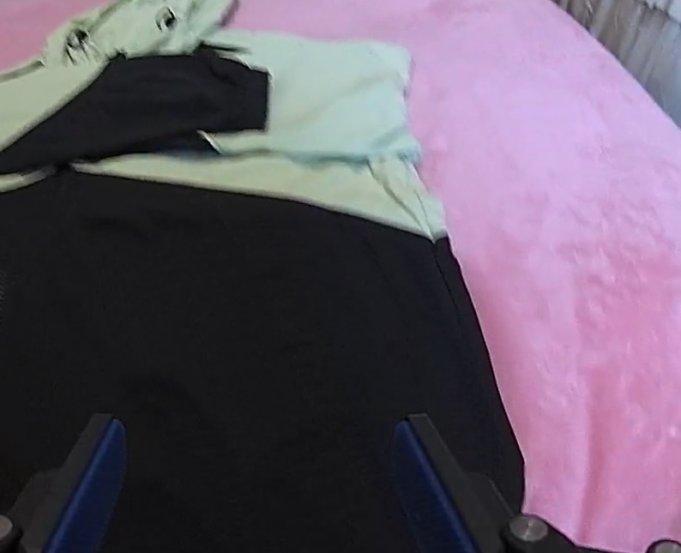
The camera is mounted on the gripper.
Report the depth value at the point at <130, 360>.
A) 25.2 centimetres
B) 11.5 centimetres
A
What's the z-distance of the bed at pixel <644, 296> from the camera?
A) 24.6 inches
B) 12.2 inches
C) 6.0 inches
B
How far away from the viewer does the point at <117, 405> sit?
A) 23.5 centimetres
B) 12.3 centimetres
A
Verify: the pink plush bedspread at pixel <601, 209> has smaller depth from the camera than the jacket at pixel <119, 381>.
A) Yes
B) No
B
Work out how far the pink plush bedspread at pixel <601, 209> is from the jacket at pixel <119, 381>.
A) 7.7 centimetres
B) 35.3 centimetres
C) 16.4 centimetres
B
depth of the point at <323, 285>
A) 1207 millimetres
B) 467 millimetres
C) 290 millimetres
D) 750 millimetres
C
